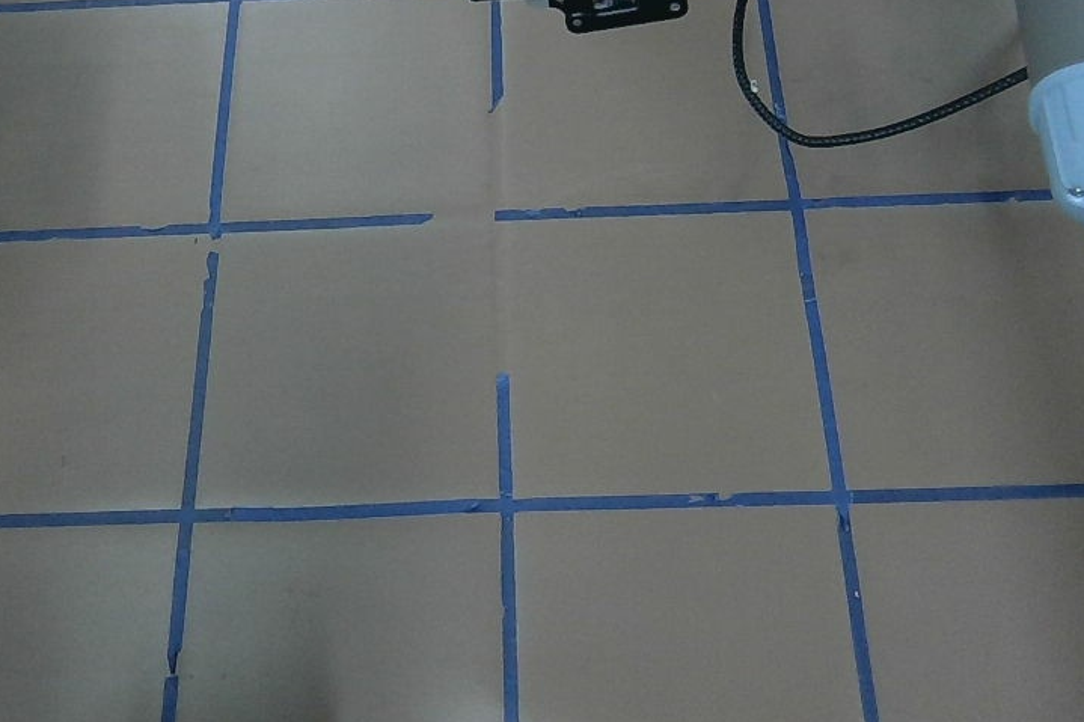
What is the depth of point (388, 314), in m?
0.856
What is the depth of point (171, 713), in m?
0.738
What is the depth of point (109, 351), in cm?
85.5
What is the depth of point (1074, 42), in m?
0.383
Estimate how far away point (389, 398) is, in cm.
82.7
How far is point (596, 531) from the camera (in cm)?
77.5
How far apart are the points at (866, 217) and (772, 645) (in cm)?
34.7
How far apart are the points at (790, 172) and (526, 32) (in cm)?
26.4
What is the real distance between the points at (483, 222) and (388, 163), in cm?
10.1
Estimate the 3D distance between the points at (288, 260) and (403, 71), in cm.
20.4
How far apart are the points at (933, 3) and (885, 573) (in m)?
0.503
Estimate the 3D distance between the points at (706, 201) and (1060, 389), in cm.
30.1
